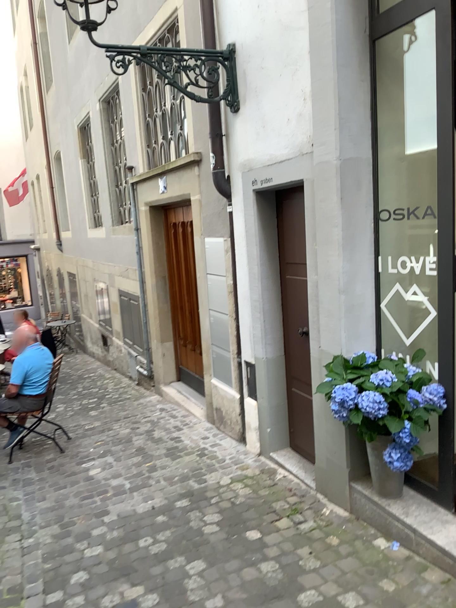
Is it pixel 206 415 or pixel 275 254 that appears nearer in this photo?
pixel 275 254

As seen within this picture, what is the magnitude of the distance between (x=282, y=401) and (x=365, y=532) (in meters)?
1.20

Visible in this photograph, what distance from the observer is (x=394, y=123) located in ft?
9.16

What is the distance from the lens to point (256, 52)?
3170 millimetres

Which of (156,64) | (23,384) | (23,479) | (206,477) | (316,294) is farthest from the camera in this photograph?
(23,384)

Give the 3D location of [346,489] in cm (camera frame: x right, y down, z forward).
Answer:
(66, 105, 284)

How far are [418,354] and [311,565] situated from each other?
3.79 ft

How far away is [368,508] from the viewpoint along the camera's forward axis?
270 centimetres

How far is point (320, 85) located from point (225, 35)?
1198mm

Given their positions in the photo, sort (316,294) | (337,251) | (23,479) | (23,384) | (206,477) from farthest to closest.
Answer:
(23,384) > (23,479) > (206,477) > (316,294) > (337,251)

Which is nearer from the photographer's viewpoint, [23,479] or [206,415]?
[23,479]

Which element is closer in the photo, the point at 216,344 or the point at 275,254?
the point at 275,254

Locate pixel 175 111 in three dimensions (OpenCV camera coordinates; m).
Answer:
(-0.49, -1.76, 4.65)

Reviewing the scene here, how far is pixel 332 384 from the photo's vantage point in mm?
2551

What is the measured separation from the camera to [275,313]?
11.8 ft

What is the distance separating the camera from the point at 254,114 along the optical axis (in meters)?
3.32

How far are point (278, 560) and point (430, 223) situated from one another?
2019 mm

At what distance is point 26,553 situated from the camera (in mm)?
2912

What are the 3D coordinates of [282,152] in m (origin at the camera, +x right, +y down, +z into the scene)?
(0.32, -0.90, 3.04)

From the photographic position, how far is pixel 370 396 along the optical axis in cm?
242

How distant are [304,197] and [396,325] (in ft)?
3.06

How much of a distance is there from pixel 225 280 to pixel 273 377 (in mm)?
867

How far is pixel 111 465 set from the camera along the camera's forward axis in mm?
4062
